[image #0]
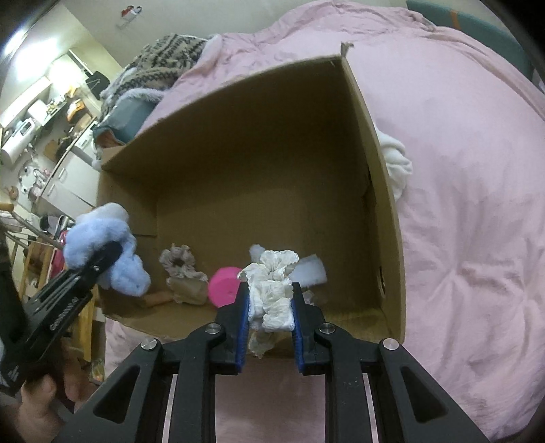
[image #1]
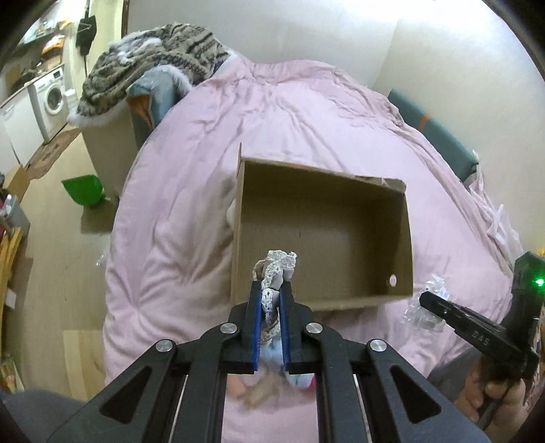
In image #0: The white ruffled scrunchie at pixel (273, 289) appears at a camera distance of 10.9 cm.
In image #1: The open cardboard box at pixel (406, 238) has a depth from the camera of 30.2 cm.
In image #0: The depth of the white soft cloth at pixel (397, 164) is 18.0 cm.
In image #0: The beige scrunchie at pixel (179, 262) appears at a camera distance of 24.1 cm.
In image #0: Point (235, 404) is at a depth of 16.1 cm.
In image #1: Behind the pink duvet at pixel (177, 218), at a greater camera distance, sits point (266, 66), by 77.3 cm.
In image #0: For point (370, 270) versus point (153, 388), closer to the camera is point (153, 388).
